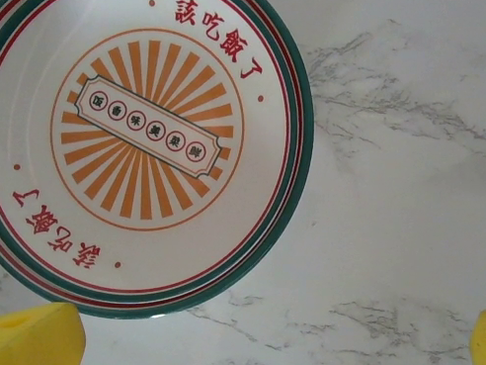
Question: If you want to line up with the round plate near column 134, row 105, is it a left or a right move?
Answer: Left

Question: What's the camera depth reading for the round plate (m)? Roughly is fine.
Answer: Approximately 0.21m

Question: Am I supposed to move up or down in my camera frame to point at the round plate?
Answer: Up

